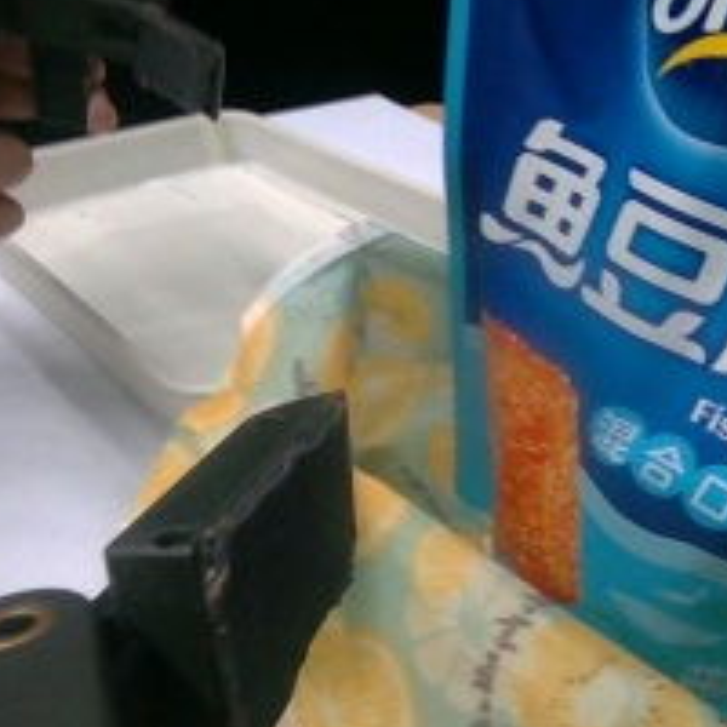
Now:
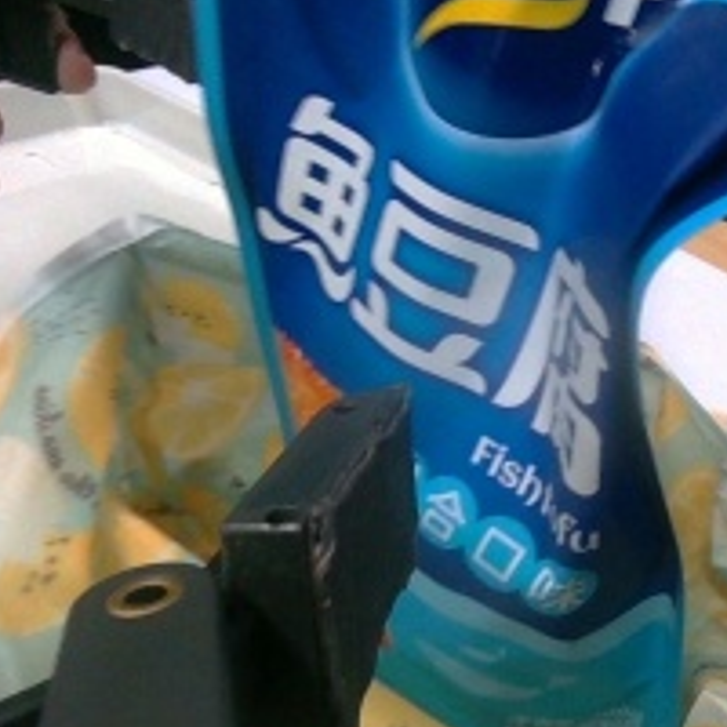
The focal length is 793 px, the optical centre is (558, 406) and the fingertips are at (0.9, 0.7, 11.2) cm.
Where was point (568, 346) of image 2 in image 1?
out of view
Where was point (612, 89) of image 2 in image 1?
out of view
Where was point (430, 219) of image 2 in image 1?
[668, 215]
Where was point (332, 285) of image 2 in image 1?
[558, 275]
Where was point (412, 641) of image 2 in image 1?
[605, 591]
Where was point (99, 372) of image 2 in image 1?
[341, 352]
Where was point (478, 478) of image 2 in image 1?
[697, 433]
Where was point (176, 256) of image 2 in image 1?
[393, 258]
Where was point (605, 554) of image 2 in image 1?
out of view
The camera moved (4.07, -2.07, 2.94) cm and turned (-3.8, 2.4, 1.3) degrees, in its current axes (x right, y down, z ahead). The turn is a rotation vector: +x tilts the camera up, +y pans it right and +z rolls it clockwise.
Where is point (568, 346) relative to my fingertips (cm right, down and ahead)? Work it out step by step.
Same point in image 1: out of view, so can't triangulate
Estimated depth ~ 13.4 cm
Right of the camera = (x - centre x) * depth / focal length = (568 - 558) * 13.4 / 793 = 0.2 cm
Down from the camera = (y - centre y) * depth / focal length = (346 - 406) * 13.4 / 793 = -1.0 cm
Offset = (right, down, depth) - fingertips = (0.2, -1.0, 13.4) - (0.9, 0.7, 11.2) = (-0.7, -1.7, 2.2) cm
Between the fingers? no
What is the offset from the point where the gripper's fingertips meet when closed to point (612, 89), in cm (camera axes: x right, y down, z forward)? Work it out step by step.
Same point in image 1: out of view, so can't triangulate
Estimated depth ~ 13.0 cm
Right of the camera = (x - centre x) * depth / focal length = (612 - 558) * 13.0 / 793 = 0.9 cm
Down from the camera = (y - centre y) * depth / focal length = (89 - 406) * 13.0 / 793 = -5.2 cm
Offset = (right, down, depth) - fingertips = (0.9, -5.2, 13.0) - (0.9, 0.7, 11.2) = (0.0, -5.9, 1.8) cm
Between the fingers? no
